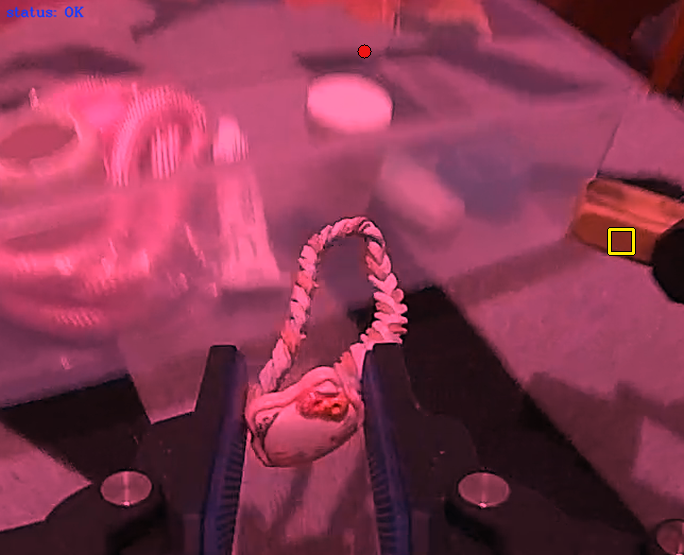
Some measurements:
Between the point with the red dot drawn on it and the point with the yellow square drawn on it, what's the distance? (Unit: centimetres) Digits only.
23.2

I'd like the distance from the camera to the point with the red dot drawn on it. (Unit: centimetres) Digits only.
33.4

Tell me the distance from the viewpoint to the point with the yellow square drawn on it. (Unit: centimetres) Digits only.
13.9

